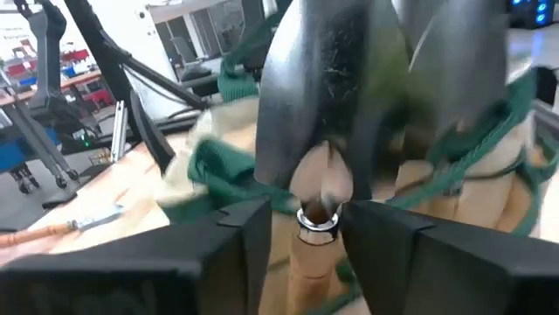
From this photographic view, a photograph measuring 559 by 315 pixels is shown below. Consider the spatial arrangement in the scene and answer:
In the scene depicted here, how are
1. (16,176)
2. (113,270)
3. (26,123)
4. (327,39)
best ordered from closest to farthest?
(113,270)
(327,39)
(26,123)
(16,176)

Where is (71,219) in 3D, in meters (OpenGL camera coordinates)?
(-0.327, -0.094, -0.442)

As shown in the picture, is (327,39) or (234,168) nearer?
(327,39)

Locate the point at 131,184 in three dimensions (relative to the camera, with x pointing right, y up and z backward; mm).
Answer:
(-264, -45, -505)

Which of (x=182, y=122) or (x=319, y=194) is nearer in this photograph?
(x=319, y=194)

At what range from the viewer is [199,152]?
4.34 inches

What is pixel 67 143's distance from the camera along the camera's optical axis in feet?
2.564

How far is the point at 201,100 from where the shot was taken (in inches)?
26.21

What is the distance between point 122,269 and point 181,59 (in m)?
4.955

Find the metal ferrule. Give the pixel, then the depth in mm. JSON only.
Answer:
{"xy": [316, 220], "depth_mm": 101}

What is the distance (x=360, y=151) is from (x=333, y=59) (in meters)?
0.031

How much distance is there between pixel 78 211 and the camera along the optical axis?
18.17 inches

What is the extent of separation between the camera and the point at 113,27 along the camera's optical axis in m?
3.588

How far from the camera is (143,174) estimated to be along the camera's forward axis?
1.728 ft

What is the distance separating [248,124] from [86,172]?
11.429 ft

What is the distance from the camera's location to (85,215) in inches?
16.90

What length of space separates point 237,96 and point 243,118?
0.052ft

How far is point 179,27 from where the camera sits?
4435 millimetres
